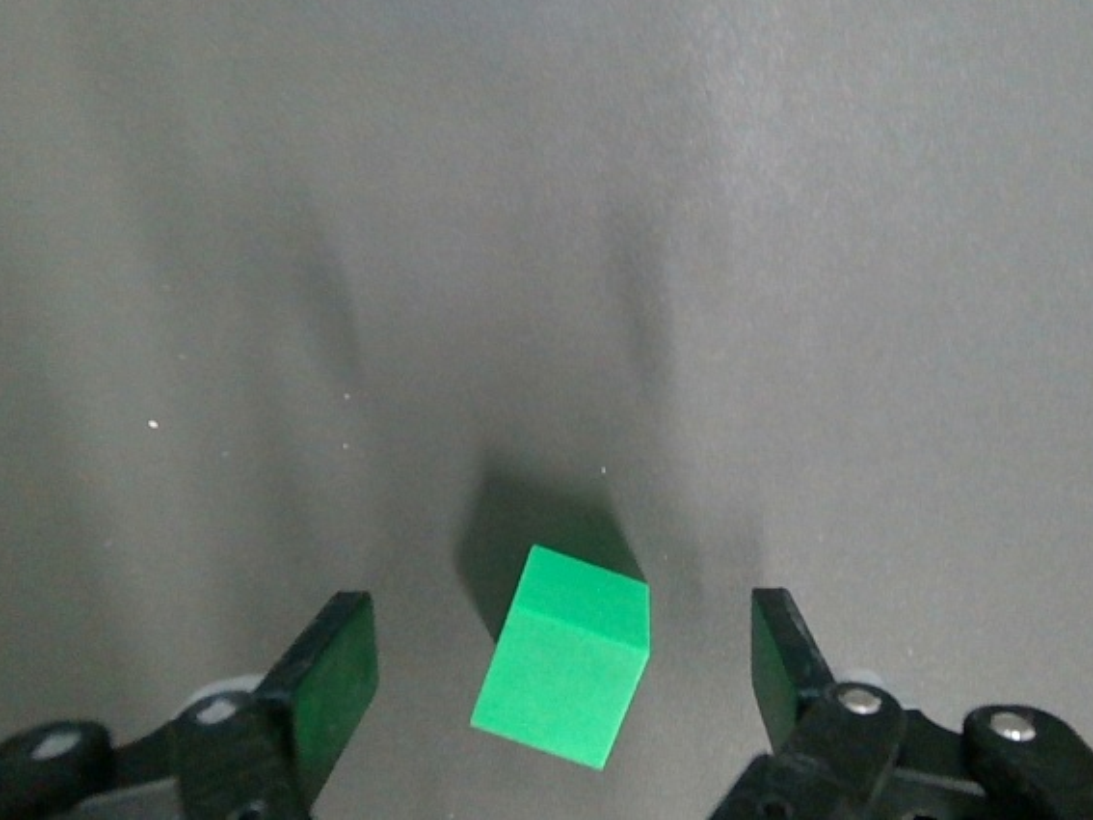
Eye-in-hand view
How far is the green cube from where the picture was taken? Report lengths in centimetres. Roughly 17.5 centimetres
Measured side to side, is the green cube larger than 5 centimetres? Answer yes or no. No
